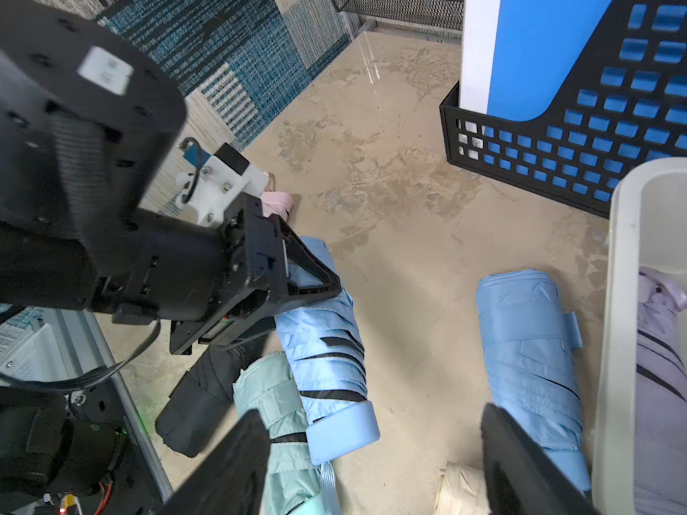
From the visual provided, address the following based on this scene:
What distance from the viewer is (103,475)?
397 millimetres

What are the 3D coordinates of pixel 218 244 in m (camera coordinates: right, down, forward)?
(-0.072, -0.008, 0.203)

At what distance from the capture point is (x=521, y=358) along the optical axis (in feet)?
0.881

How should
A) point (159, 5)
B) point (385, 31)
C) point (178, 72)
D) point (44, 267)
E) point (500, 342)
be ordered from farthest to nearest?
point (385, 31) > point (178, 72) > point (159, 5) > point (500, 342) > point (44, 267)

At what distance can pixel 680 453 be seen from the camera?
199 mm

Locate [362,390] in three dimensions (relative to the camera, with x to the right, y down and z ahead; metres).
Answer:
(0.015, 0.083, 0.228)

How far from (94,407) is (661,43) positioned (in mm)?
658

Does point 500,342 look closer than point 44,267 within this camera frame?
No

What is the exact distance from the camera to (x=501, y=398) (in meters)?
0.271

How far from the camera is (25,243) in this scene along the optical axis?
0.145 metres

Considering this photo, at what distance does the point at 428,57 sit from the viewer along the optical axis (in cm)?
56.9

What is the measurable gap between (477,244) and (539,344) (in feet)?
0.437

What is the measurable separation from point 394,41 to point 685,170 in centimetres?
58.0

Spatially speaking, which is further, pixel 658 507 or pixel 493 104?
pixel 493 104

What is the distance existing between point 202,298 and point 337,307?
9.0 cm

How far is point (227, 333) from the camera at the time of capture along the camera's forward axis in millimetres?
219

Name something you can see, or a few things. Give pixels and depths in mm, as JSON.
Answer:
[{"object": "light blue folded umbrella", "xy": [324, 361], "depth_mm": 223}, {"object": "lilac umbrella", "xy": [663, 383], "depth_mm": 207}, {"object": "light grey storage box", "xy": [617, 306], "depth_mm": 166}]

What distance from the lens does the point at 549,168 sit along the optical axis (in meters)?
0.329
